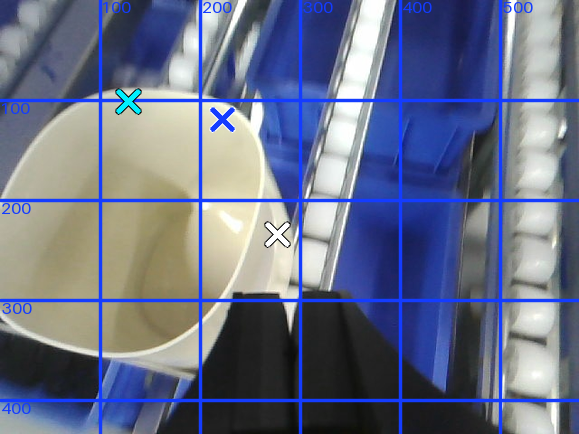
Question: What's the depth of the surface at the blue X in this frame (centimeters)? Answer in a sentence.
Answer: The surface at the blue X sits about 24.3 centimeters away.

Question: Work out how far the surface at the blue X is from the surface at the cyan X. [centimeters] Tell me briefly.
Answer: Approximately 5.2 centimeters.

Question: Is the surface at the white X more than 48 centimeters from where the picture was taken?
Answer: Nope.

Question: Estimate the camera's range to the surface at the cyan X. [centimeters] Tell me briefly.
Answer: Close to 24.4 centimeters.

